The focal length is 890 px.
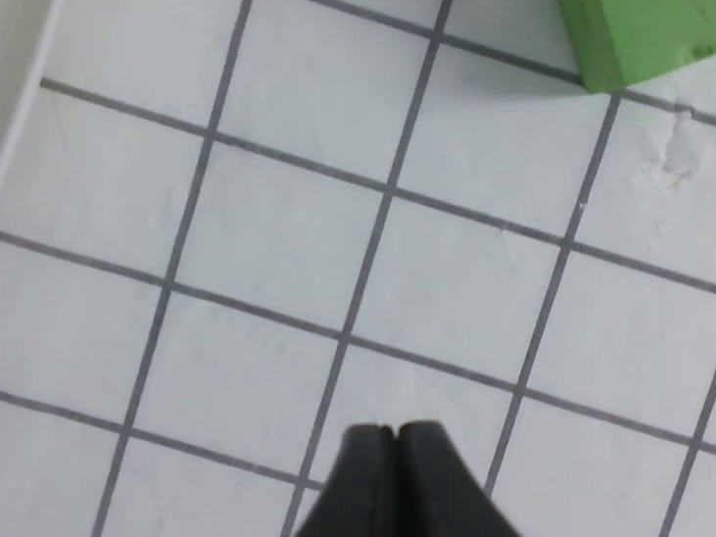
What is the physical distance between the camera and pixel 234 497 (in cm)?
23.6

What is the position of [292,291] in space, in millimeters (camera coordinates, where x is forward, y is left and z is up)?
(230, 17, -6)

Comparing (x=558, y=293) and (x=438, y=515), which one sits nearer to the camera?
(x=438, y=515)

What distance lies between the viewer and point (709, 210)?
0.229 m

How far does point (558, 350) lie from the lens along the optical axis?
0.232 metres

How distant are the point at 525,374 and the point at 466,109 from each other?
0.232 ft

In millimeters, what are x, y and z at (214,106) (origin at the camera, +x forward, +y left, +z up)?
(226, 37, 41)

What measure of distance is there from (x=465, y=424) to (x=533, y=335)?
0.029 m

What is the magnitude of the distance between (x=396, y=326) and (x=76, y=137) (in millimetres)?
95

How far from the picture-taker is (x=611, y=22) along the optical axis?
0.622 ft

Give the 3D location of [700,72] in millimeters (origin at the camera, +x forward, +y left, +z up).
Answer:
(225, -87, 50)

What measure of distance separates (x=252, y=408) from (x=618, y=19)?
13.0 cm

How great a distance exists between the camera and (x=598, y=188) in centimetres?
22.8

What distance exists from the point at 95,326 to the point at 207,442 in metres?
0.042

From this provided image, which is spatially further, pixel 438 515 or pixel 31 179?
pixel 31 179

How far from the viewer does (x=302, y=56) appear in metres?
0.224

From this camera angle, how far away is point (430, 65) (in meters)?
0.225

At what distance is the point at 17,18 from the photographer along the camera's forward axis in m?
0.213

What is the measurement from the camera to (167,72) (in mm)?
225

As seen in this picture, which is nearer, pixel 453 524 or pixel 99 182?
pixel 453 524
